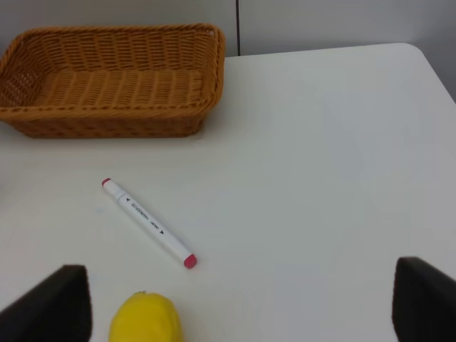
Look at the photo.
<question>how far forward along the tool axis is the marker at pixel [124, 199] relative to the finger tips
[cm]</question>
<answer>31.4 cm.</answer>
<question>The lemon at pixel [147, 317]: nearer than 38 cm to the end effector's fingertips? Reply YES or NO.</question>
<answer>YES.</answer>
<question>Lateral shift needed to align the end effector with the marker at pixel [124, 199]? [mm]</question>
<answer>113 mm to the left.</answer>
